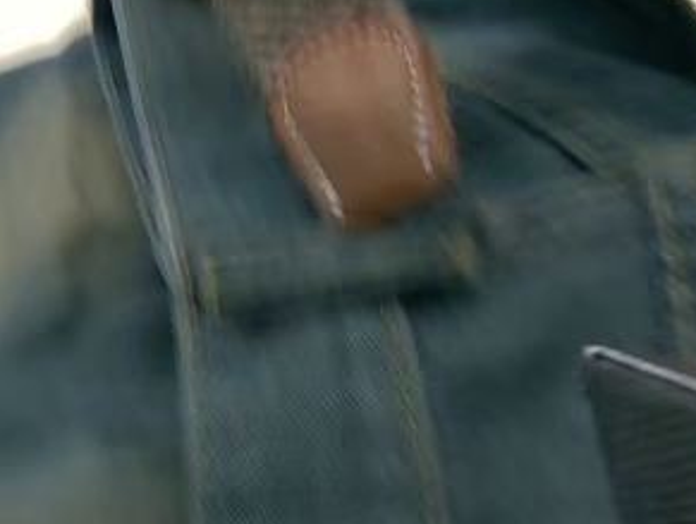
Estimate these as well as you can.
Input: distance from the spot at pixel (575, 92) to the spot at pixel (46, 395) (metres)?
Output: About 0.148 m, straight-line.
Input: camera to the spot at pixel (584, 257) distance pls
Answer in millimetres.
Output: 204 mm, roughly.
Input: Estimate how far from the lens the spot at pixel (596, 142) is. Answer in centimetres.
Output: Maybe 22.4 cm.
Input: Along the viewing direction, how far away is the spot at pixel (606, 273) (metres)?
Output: Somewhere near 0.202 m.
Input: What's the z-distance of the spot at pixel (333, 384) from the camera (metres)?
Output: Around 0.191 m.
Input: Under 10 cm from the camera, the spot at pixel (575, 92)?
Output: nope
